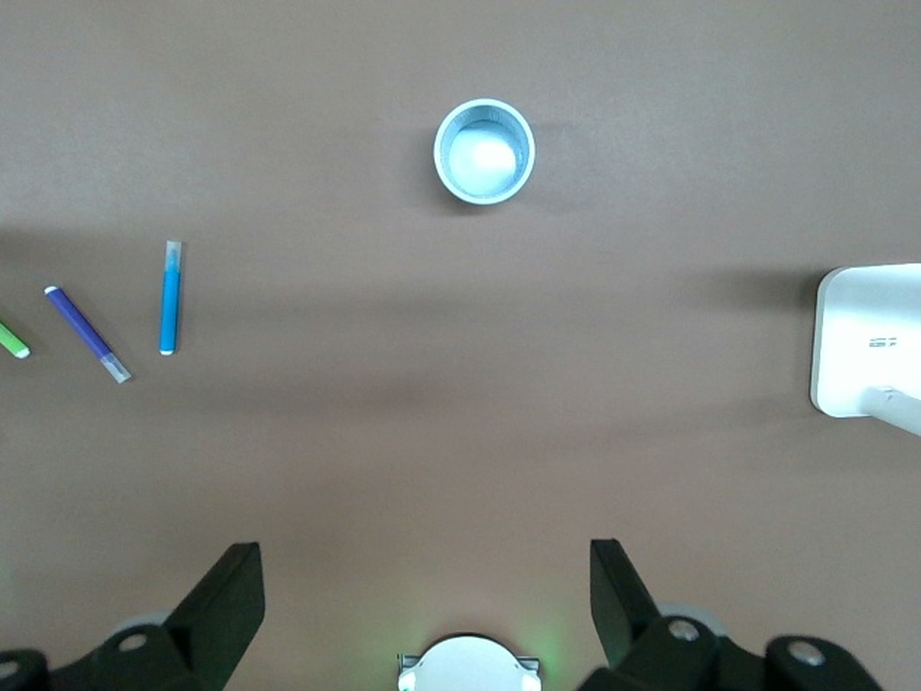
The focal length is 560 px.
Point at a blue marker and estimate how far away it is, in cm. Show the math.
Pixel: (174, 248)
Opposite edges: (167, 355), (174, 241)
Apparent size = √((174 − 167)² + (355 − 241)²) = 114 px
Actual size ≈ 13.1 cm
Depth = focal length × actual size ÷ apparent size = 560 × 13.1 ÷ 114 = 64.4 cm
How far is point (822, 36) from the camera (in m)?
0.547
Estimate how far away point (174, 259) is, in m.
0.619
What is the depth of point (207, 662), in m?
0.118
